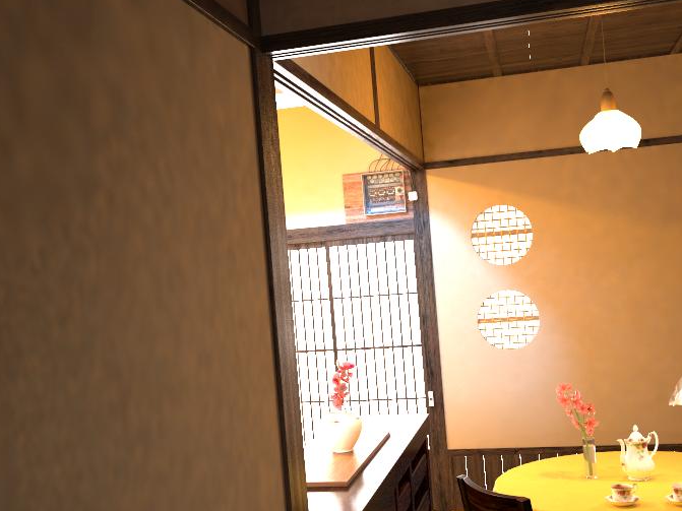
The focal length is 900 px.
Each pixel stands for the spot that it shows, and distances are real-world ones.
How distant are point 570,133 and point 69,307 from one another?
527cm

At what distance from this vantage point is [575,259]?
20.5 ft

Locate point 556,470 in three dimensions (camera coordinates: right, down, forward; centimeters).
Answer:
(108, 108, 453)

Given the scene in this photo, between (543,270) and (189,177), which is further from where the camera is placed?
(543,270)

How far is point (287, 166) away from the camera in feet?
21.9

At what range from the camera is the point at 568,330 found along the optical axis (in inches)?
246

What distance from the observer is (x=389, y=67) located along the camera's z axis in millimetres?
5210

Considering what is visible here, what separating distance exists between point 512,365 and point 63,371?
5.20m

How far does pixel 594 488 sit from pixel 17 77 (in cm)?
350

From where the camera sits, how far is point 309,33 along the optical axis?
2629mm

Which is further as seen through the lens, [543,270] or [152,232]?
[543,270]

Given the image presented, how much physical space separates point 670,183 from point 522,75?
1.22m

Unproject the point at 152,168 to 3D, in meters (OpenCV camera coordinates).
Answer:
(-0.39, -0.18, 1.85)

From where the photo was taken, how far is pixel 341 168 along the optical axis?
6.59 metres

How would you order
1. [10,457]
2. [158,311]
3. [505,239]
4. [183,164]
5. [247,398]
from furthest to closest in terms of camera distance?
[505,239]
[247,398]
[183,164]
[158,311]
[10,457]

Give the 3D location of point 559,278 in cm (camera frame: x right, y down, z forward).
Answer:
(150, 16, 627)

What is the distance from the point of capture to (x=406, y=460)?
398 cm

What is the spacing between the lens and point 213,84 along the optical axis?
2.26m

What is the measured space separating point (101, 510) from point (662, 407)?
531cm

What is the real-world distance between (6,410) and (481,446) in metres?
5.44

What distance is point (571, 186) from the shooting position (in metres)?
6.25

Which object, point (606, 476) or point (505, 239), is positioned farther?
point (505, 239)

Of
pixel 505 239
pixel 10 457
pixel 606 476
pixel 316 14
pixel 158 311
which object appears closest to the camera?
pixel 10 457
